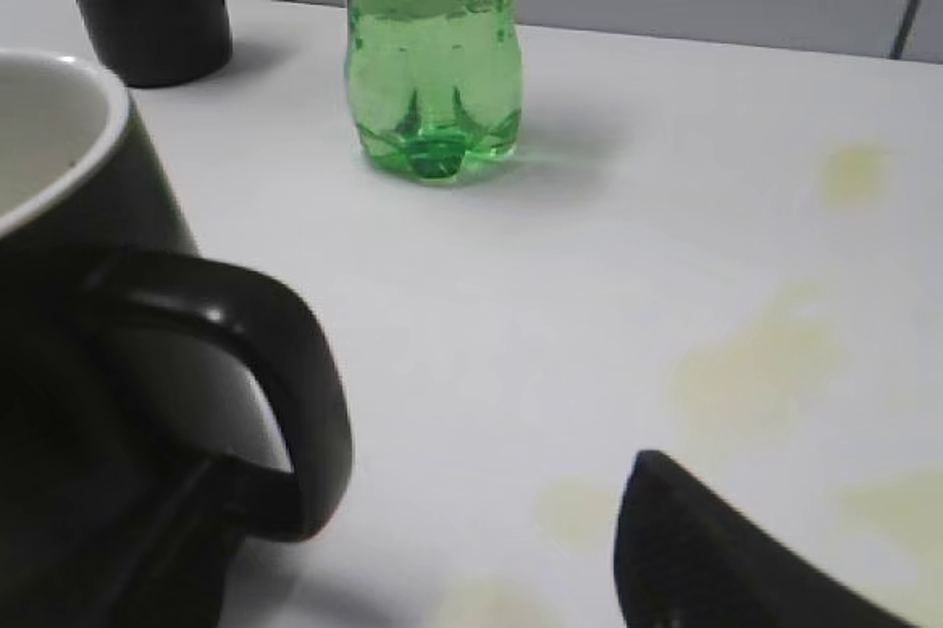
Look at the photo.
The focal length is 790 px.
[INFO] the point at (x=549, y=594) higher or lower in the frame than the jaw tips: lower
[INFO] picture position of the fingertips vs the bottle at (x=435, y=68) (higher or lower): lower
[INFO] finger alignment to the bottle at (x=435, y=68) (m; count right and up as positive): 0.007, 0.053
